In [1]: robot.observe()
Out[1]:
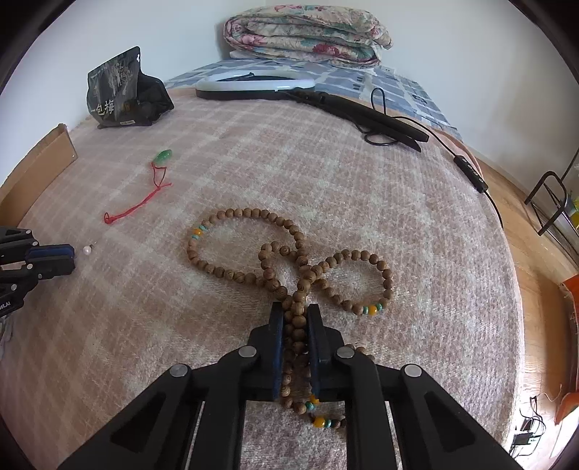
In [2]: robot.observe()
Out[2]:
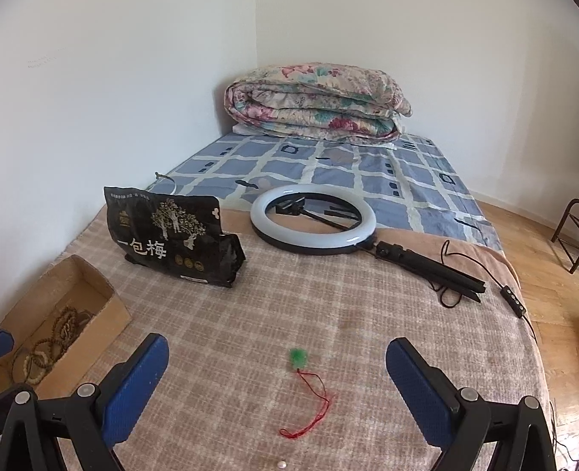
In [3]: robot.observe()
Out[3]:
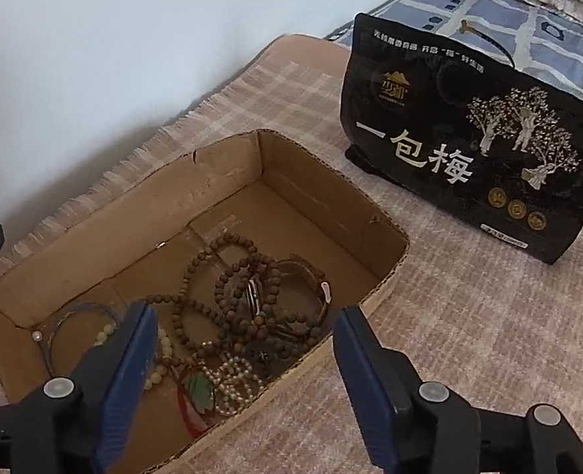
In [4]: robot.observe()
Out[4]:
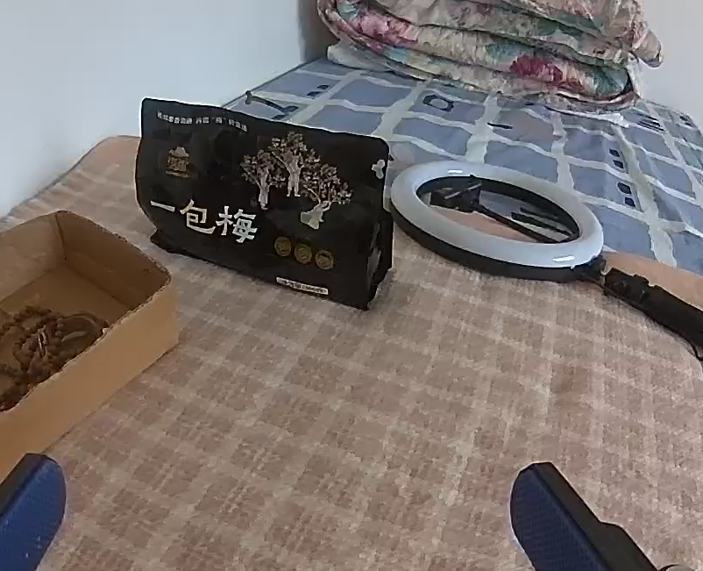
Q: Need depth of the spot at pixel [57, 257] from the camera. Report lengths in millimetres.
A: 445
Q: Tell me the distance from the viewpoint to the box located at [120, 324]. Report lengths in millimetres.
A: 326
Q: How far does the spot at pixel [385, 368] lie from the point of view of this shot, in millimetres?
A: 405
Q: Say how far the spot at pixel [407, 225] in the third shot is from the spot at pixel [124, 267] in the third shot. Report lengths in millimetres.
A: 242
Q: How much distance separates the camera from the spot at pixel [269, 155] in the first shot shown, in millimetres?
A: 210
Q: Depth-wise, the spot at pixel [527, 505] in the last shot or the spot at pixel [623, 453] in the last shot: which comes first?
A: spot at pixel [527, 505] in the last shot
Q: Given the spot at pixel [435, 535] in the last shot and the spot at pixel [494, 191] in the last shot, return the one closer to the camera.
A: spot at pixel [435, 535] in the last shot
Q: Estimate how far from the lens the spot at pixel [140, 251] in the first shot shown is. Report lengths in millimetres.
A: 138
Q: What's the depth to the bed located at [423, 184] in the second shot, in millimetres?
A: 761
